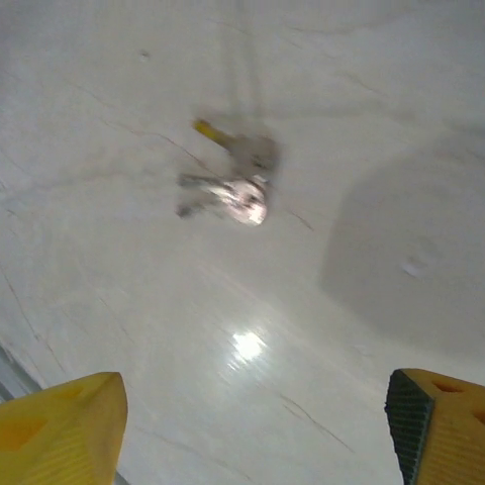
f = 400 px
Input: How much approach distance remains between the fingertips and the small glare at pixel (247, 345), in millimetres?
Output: 57 mm
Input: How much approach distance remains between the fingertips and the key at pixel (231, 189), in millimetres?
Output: 82 mm
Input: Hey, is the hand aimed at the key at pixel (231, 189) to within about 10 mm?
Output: No
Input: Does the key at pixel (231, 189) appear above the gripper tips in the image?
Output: Yes
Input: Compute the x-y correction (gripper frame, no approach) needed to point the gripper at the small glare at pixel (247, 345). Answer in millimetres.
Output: Left by 3 mm; down by 35 mm
